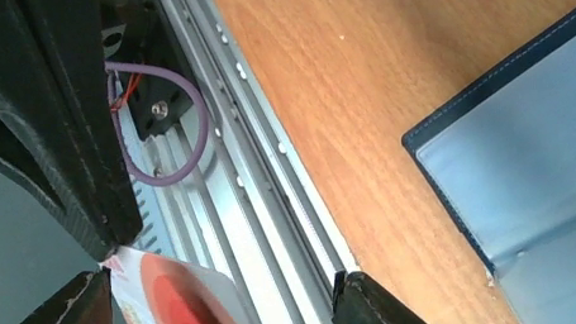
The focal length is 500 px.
<question>Explaining to a person looking back at the camera: is the reddish credit card near (181, 308) on their right or left relative to the wallet?</question>
<answer>right</answer>
<question>Moving the reddish credit card near (181, 308) and the wallet only sideways so that one eclipses the other as seen from the camera, which gets eclipsed, the wallet or the reddish credit card near (181, 308)?</question>
<answer>the wallet</answer>
<question>Suppose the image is mirrored across its horizontal midline. Is the wallet then right or left of centre?</question>
<answer>right</answer>
<question>Does hugging the left side of the frame give more or less clearance from the reddish credit card near (181, 308) than hugging the right side?</question>
<answer>less</answer>
<question>Suppose a sound pulse were emitted from the camera. Which would it hit sooner, the reddish credit card near (181, 308) or the wallet?</question>
<answer>the reddish credit card</answer>
